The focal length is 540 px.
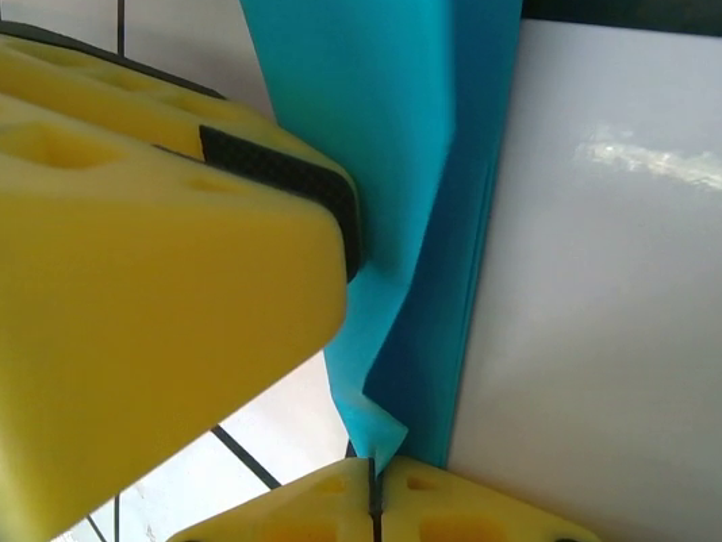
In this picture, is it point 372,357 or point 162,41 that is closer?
point 372,357

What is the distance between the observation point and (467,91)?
0.062 m

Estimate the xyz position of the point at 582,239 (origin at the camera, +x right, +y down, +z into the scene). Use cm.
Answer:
(2.7, -0.4, 6.5)

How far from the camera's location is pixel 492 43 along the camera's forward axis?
0.203 feet

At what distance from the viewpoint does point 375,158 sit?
0.071 metres

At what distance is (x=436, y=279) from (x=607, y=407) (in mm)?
27

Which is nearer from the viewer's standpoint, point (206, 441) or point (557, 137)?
point (557, 137)

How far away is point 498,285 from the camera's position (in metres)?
0.074

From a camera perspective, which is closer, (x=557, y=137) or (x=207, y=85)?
(x=557, y=137)

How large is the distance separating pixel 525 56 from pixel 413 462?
61mm

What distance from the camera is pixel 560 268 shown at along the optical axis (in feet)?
0.221

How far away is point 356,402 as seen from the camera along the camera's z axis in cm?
8.6

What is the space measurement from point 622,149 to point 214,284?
0.155 feet

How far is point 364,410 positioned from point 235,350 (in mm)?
36

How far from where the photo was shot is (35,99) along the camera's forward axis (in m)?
0.074

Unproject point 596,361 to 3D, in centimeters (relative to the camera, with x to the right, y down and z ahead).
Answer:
(3.0, 1.1, 6.6)

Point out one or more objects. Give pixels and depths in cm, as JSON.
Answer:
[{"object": "paper", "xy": [381, 135], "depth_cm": 6.9}]

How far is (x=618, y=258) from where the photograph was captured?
0.205 ft
